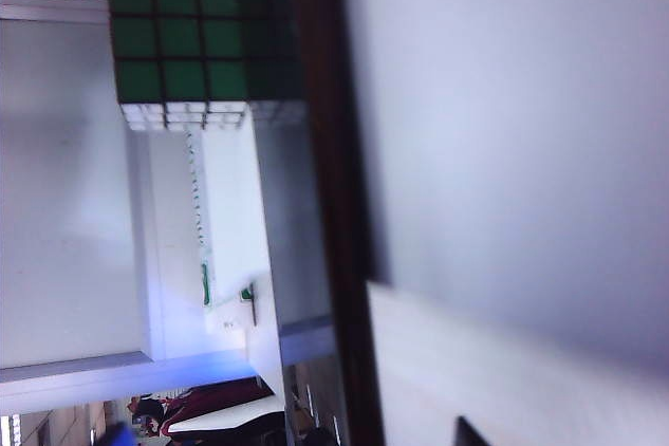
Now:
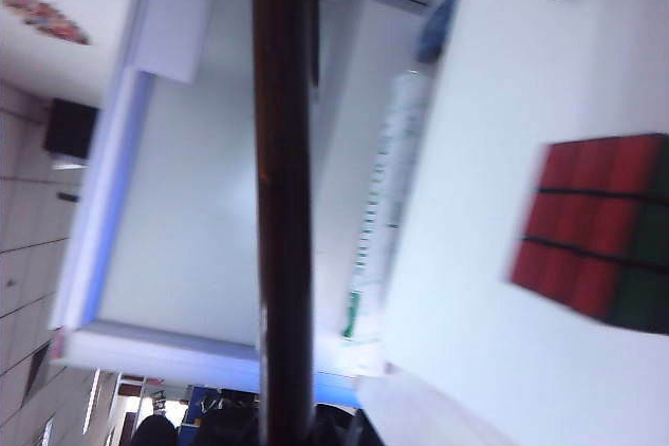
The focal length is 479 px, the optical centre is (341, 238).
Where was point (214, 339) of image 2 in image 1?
[99, 357]
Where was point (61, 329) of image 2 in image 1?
out of view
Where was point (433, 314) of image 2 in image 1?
[228, 237]
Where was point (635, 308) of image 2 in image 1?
[134, 93]
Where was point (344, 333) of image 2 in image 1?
[205, 302]
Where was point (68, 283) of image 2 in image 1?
out of view
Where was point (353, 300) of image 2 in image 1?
[204, 271]
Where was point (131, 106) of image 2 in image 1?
out of view
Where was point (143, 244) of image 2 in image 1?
[0, 290]
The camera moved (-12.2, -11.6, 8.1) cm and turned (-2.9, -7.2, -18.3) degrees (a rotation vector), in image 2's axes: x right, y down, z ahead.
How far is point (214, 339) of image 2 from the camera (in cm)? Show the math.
In image 1: (99, 357)
Lens distortion: small
With the camera's turn undone = (99, 357) rotated by (2.9, 7.2, 18.3) degrees = (152, 259)
Parallax in y = 259 − 339 = -80 px
Pixels from centre = 259 − 238 = 21 px
Depth = (focal length × move down − pixels from centre × move ahead) ÷ parallax = (479 × (-11.6) − 21 × 8.1) ÷ (-80) = (-5556.4 − 170.1) ÷ (-80) = -5726.5 ÷ (-80) = 71.6 cm
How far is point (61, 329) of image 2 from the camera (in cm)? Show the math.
In image 1: out of view, so can't triangulate
Estimated depth ≈ 65.5 cm
